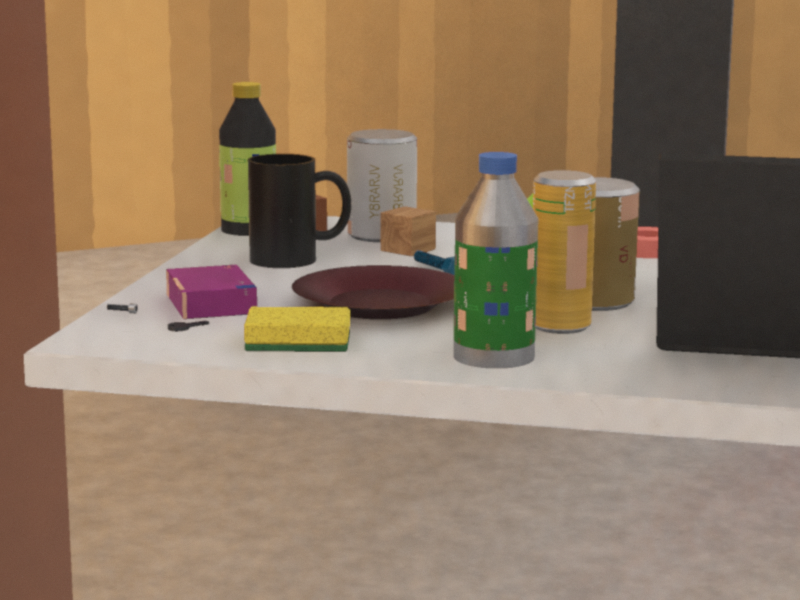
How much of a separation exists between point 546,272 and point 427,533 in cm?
165.8

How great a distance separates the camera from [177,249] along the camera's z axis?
5.197 m

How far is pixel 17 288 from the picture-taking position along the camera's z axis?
193.4 centimetres

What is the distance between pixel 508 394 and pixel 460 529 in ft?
5.845

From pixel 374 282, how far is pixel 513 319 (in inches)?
10.70

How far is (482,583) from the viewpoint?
284.6 centimetres

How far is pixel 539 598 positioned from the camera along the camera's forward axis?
2.790m

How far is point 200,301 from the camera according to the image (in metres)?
1.507

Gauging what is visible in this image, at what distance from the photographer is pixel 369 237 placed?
5.913ft

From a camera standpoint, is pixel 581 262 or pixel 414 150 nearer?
pixel 581 262

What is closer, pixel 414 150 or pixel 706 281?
pixel 706 281

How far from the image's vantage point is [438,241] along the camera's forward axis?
1812 mm

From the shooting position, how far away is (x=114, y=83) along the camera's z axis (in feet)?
16.765

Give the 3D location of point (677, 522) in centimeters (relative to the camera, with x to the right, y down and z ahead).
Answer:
(50.4, 40.4, 310.9)

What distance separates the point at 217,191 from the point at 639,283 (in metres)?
3.796

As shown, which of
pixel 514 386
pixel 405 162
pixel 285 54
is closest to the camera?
pixel 514 386

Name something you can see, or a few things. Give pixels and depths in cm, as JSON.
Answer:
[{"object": "cube", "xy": [407, 230], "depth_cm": 173.9}, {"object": "key", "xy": [184, 325], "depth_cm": 147.5}]

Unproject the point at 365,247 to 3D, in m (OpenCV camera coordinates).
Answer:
(-0.036, -0.055, 1.783)
